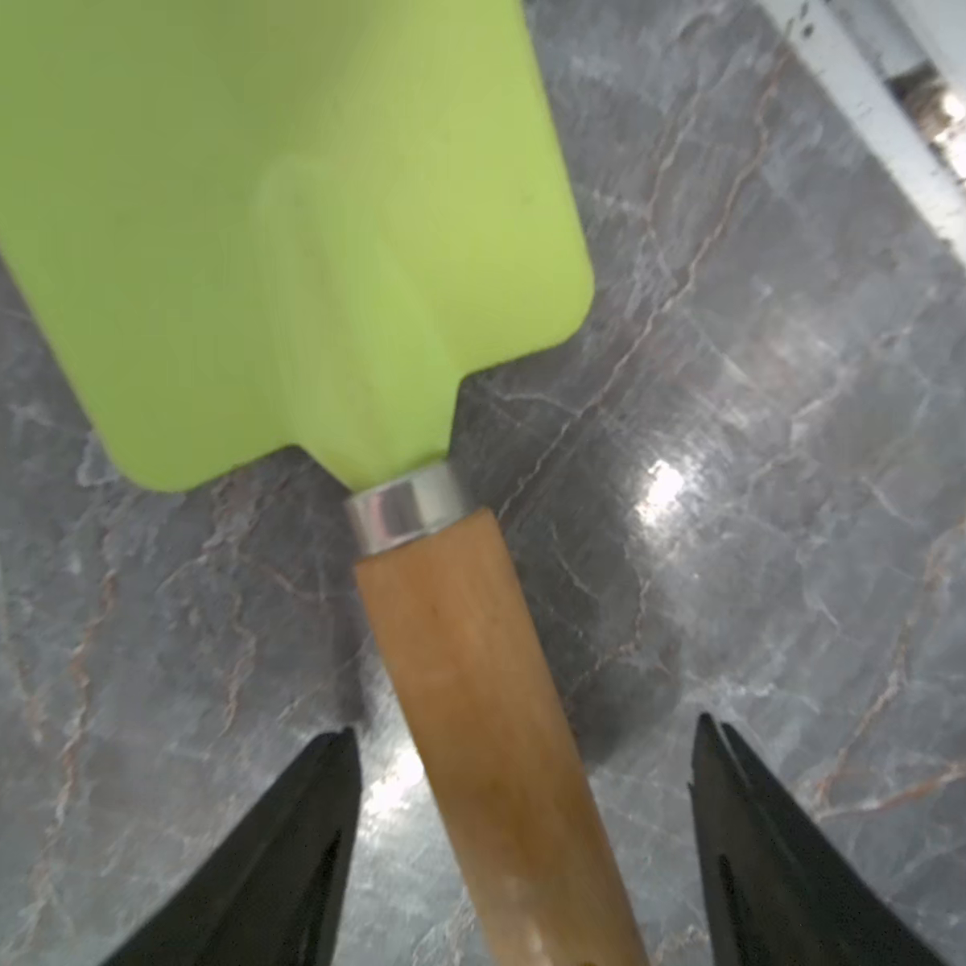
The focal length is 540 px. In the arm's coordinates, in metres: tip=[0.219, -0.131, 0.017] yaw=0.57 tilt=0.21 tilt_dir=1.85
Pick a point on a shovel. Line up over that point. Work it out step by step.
Shovel: at (266, 186)
Going straight down, the gripper lands at: (519, 779)
Error right in the picture ≈ -0.035 m
Error up in the picture ≈ 0.089 m
Picture right, in the arm's axes = (cos(yaw), sin(yaw)) = (cos(0.57), sin(0.57)) = (0.842, 0.540)
Picture up, in the arm's axes = (-sin(yaw), cos(yaw)) = (-0.540, 0.842)
Move = error right · picture right + error up · picture up = -0.035 · (0.842, 0.540) + 0.089 · (-0.540, 0.842) = (-0.078, 0.056) m
New position = tip + move = (0.219, -0.131) + (-0.078, 0.056) = (0.141, -0.075) m
Distance to move = √((-0.078)² + 0.056²) = 0.096 m
Lined up before moving (within 0.02 m)? 0.096 ≥ 0.02, so no
